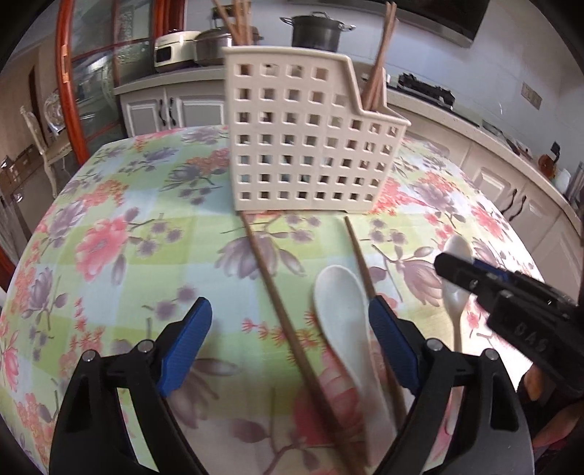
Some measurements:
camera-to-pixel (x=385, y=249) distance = 20.1cm
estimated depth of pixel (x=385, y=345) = 9.0cm
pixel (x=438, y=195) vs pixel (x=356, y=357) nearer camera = pixel (x=356, y=357)
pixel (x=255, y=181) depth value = 18.5cm
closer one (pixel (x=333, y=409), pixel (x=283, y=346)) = pixel (x=333, y=409)
